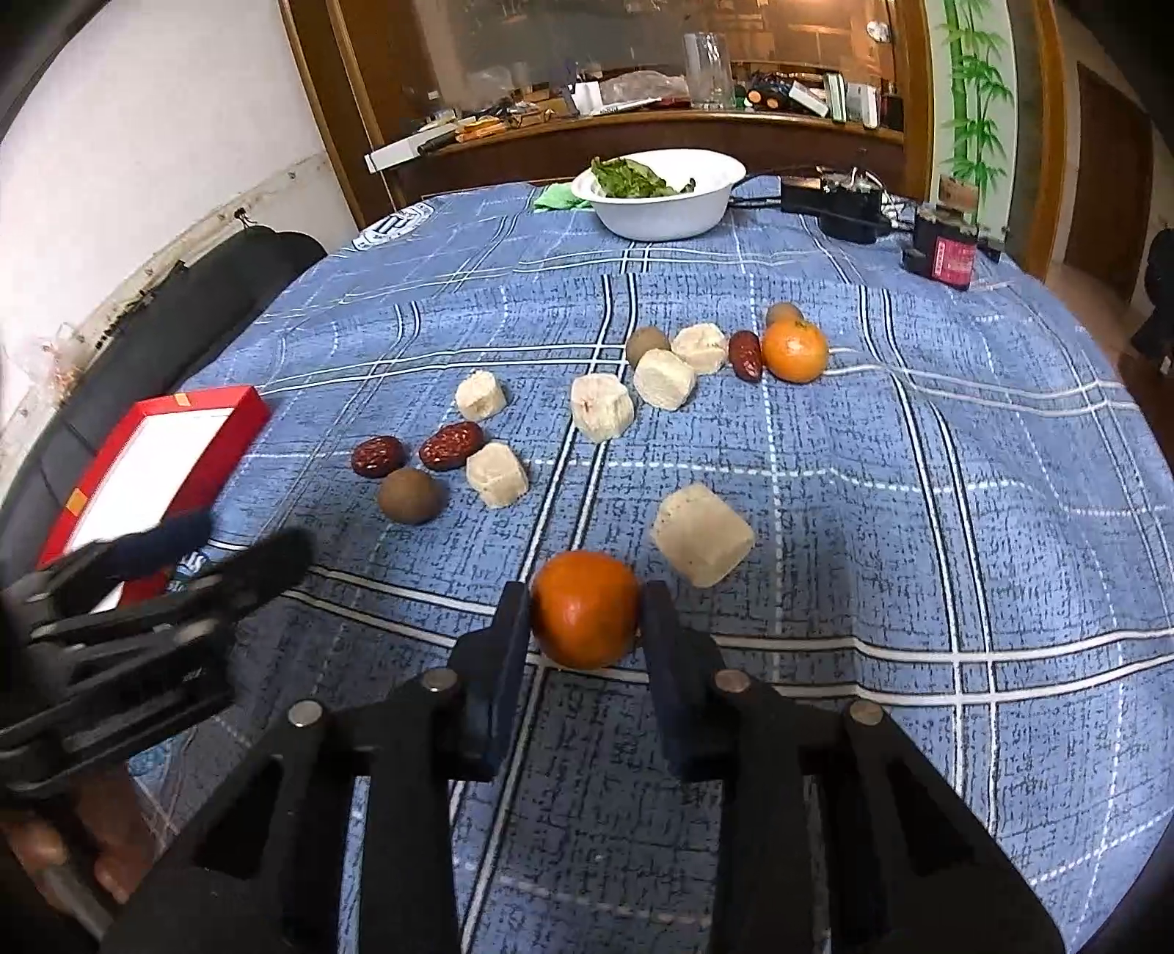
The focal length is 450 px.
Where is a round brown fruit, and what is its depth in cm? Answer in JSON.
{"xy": [409, 494], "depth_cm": 16.3}
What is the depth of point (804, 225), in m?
0.310
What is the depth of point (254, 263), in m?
0.860
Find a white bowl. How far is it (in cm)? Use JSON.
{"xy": [666, 216], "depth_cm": 28.2}
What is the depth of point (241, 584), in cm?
9.1
